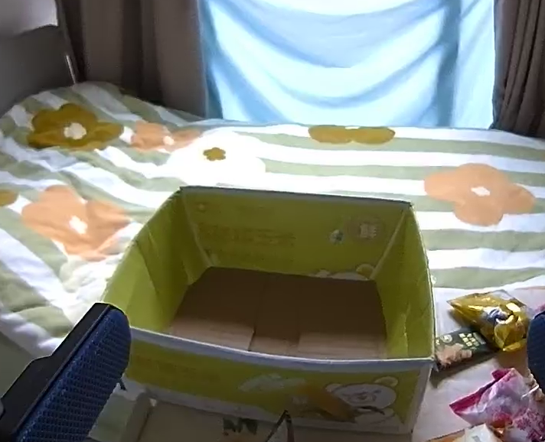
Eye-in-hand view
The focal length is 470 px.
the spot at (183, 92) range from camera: 172 cm
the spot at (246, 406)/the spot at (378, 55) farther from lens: the spot at (378, 55)
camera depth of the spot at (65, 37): 154 cm
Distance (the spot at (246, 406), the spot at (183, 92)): 149 cm
